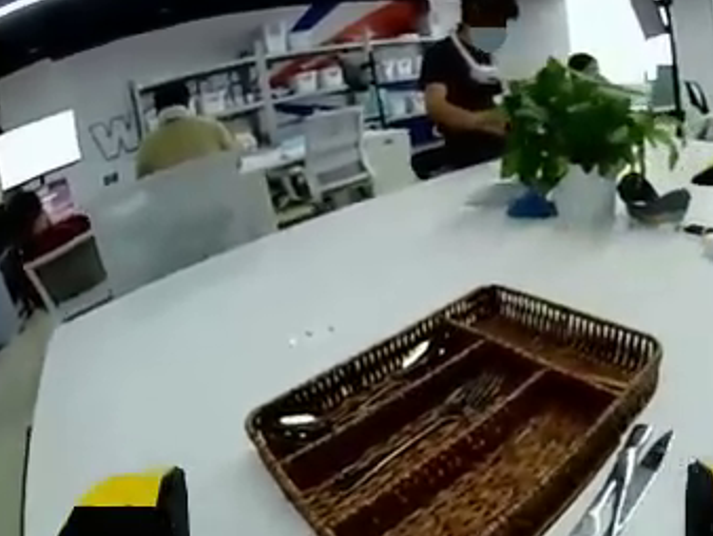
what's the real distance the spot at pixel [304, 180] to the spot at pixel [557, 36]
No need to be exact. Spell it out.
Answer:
Four hundred thirty centimetres
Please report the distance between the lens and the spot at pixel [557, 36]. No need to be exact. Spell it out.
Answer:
Four hundred eighty-nine centimetres
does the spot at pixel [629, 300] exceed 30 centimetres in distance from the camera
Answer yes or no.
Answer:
Yes
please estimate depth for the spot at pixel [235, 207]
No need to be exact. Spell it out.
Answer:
One hundred twenty-three centimetres
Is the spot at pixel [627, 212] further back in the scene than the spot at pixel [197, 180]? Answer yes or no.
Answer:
No
